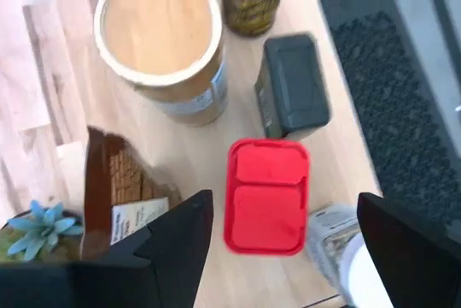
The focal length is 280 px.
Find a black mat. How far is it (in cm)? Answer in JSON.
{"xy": [396, 111], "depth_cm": 59.6}
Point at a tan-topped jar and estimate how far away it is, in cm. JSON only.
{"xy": [161, 43], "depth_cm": 12.8}
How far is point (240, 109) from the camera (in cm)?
24.0
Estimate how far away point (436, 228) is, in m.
0.075
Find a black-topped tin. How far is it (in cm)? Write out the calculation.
Location: (294, 81)
Edges: (281, 36), (299, 134)
Size in the image = sqrt((299 - 281)^2 + (134 - 36)^2) = 100 px
Real size ≈ 5.9 cm
Distance = focal length * real size / size in the image = 280 * 5.9 / 100 = 16.5 cm
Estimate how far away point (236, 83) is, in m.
0.241
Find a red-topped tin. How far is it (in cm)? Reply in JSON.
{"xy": [266, 197], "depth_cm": 13.5}
